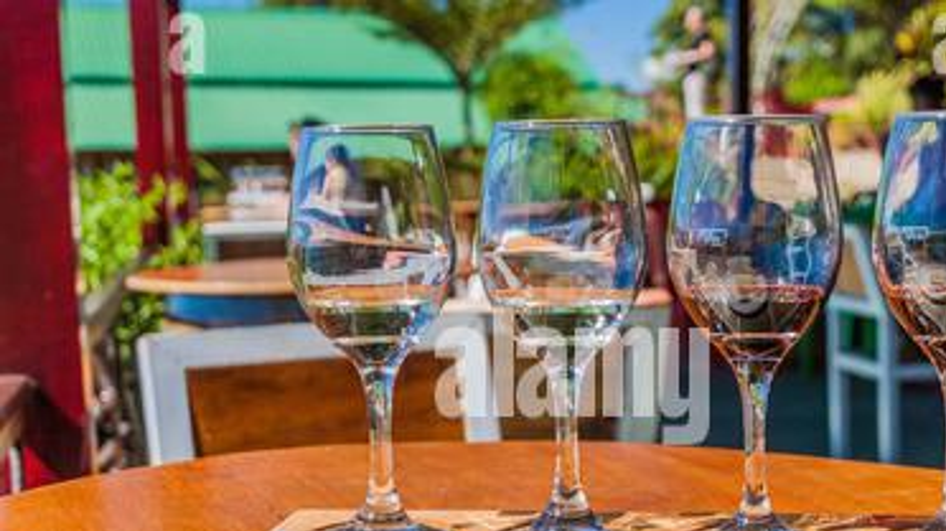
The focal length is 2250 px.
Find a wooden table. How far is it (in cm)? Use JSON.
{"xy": [265, 283], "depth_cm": 339.2}
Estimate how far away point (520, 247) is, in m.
1.093
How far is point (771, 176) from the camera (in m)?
1.074
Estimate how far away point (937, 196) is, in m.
1.083
